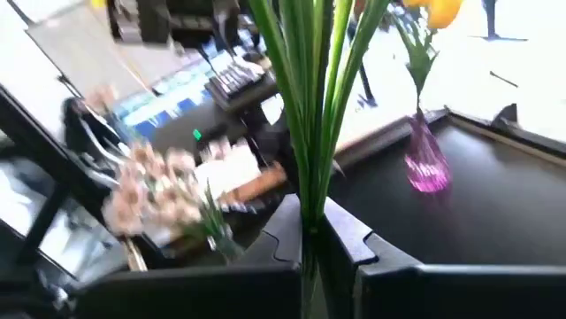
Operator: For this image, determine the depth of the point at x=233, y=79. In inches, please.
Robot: 41.6 in.
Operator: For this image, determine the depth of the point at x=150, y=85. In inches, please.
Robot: 112.8 in.
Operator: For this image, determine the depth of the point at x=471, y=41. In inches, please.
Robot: 118.4 in.
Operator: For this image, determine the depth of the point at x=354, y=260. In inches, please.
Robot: 2.5 in.
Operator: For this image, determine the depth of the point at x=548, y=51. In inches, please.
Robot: 89.7 in.
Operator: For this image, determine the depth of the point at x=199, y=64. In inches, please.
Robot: 115.7 in.
